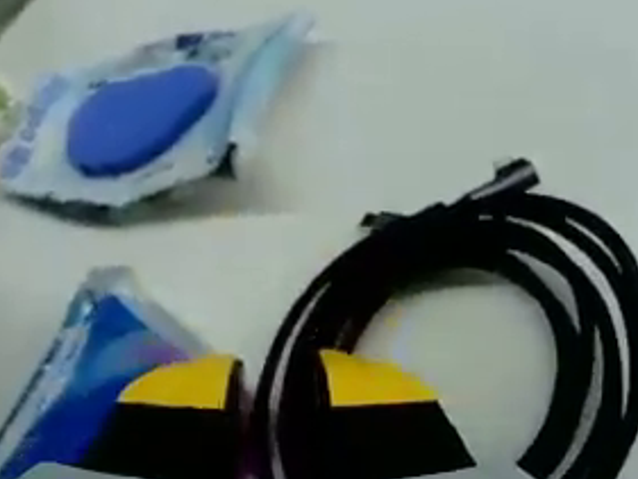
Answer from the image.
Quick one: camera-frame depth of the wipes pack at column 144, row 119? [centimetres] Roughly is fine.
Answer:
24
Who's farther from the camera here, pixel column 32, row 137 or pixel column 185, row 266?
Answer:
pixel column 32, row 137
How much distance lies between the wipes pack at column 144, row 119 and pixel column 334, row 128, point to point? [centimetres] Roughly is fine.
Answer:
11
